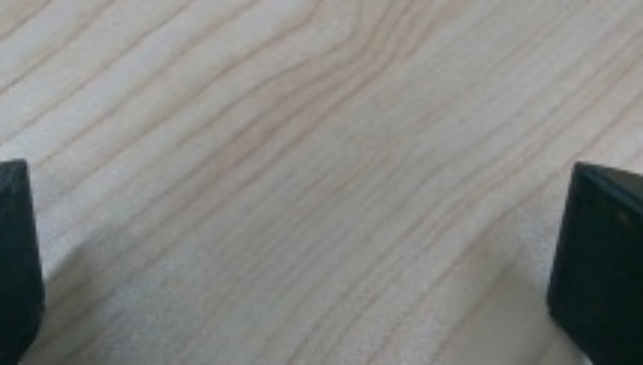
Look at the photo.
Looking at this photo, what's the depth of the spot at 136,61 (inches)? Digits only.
4.6
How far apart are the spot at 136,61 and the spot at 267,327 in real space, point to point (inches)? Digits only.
2.2
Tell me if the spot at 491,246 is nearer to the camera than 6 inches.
yes
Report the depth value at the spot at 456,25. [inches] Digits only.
5.1
